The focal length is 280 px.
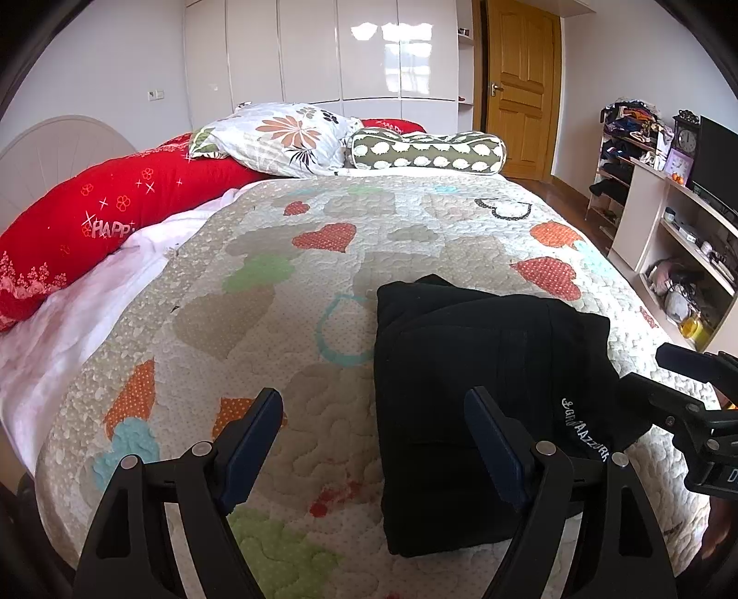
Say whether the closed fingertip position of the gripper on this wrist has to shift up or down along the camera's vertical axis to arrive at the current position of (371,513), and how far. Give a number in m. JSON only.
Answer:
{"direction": "down", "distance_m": 0.089}

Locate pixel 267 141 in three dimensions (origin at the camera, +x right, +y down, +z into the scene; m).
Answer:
(-0.272, -0.456, 0.605)

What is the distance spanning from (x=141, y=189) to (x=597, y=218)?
2.75 metres

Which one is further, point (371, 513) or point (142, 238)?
point (142, 238)

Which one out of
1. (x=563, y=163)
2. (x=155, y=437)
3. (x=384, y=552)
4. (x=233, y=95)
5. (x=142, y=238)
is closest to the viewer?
(x=384, y=552)

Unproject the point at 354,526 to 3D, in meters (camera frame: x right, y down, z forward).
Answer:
(-0.011, 0.131, 0.144)

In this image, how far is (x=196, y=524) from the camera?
0.04 m

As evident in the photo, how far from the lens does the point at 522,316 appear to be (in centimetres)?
19.2

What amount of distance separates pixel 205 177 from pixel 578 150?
9.695 ft

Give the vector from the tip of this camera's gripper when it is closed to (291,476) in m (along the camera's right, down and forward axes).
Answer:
(-0.055, 0.074, 0.039)

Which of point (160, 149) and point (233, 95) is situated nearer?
point (160, 149)

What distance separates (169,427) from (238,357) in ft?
0.32

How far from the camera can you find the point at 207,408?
0.21 meters

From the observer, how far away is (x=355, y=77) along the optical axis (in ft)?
5.05

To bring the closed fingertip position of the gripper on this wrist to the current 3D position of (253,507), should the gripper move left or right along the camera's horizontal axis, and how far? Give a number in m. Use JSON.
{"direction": "left", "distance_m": 0.080}

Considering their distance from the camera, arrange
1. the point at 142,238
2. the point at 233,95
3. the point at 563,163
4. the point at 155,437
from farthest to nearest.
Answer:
the point at 563,163 → the point at 233,95 → the point at 142,238 → the point at 155,437

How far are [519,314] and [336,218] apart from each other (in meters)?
0.36

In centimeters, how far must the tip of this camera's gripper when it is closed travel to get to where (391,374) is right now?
5.8

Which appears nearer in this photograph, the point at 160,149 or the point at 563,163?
the point at 160,149

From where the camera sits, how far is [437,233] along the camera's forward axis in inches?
16.17

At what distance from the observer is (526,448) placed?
0.07m

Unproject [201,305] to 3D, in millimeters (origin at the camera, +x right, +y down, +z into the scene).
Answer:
(-215, -15, 315)

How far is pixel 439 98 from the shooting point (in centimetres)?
163.9

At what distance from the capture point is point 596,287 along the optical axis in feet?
0.92

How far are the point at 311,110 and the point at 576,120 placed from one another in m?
2.64

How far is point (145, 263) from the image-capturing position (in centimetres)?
42.7

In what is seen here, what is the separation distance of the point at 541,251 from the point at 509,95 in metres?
2.69
